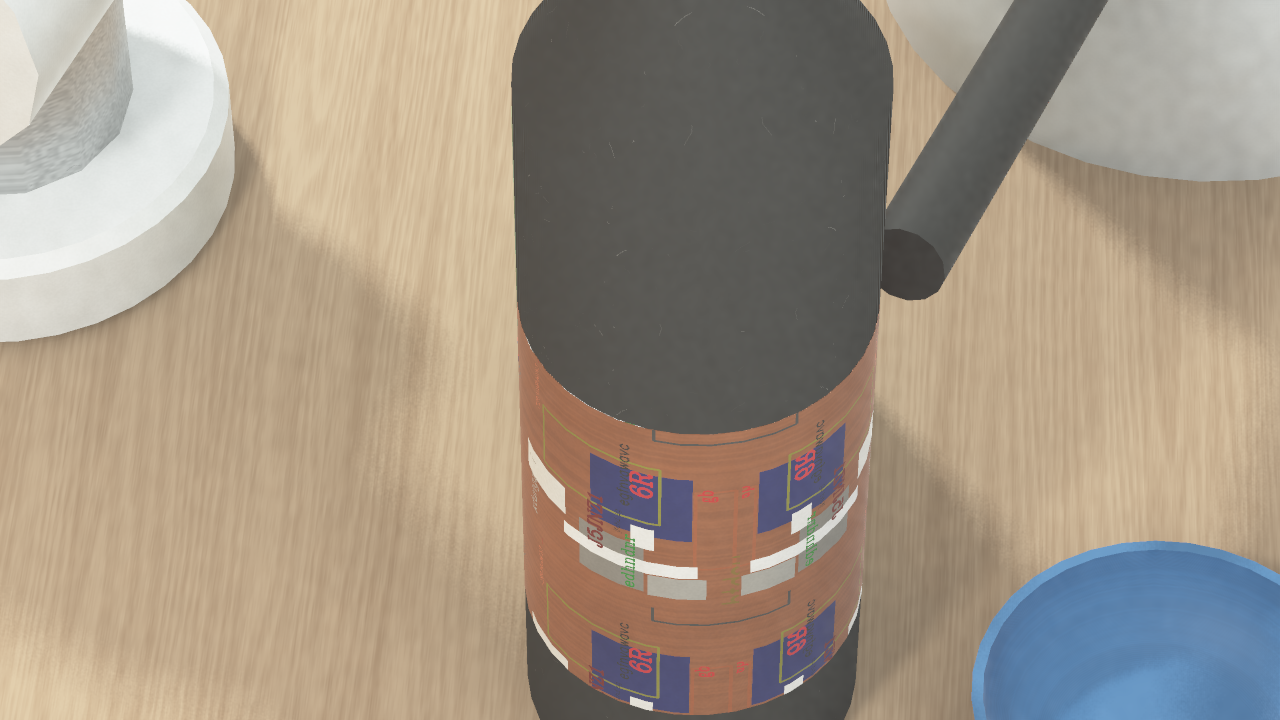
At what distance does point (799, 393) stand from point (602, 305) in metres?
0.06

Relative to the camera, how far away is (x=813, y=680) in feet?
4.00

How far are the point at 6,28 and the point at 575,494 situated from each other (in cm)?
20.6

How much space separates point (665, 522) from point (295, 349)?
0.22 m

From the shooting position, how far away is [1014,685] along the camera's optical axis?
1250 millimetres

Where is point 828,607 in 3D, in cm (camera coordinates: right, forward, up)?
(4.8, 120.1, -6.3)

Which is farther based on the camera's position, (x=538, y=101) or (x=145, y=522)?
(x=145, y=522)

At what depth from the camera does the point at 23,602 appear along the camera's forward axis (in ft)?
4.21

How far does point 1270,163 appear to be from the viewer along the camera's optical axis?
1.38 meters

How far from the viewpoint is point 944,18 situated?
1.38 metres

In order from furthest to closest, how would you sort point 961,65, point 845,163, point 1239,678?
point 961,65, point 1239,678, point 845,163

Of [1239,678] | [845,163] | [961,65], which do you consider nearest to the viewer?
[845,163]

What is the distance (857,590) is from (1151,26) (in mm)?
208

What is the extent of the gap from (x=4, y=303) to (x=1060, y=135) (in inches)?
12.18

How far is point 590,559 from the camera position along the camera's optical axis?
1174 millimetres

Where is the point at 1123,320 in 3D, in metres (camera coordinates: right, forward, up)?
(0.137, 1.346, 0.011)

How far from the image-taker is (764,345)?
3.609 ft

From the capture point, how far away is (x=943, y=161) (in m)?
1.20

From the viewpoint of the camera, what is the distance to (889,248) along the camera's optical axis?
1180 millimetres

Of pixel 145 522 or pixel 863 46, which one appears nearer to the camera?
pixel 863 46

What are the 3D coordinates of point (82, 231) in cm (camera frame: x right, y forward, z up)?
(-15.5, 132.0, 3.6)

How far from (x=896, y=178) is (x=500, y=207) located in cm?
11.6
